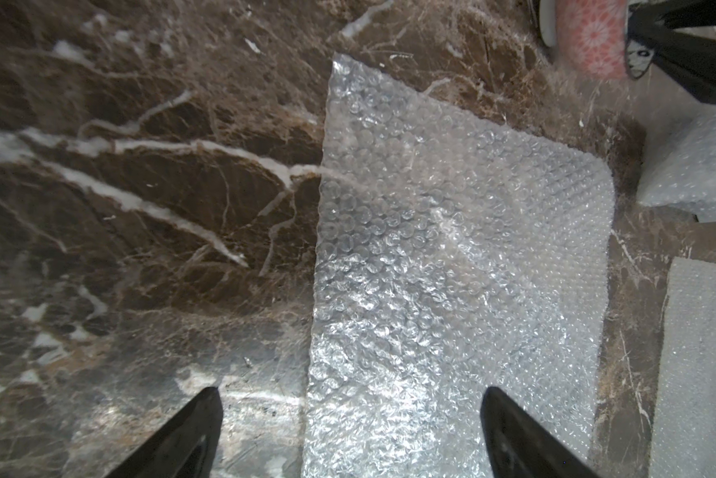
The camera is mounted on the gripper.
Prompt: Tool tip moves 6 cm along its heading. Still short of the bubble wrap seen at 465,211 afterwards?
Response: Yes

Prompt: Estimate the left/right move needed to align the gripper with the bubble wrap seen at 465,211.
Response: Right by 8.2 cm

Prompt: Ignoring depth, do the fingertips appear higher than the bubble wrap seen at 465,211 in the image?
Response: No

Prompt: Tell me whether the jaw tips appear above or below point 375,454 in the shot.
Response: Above

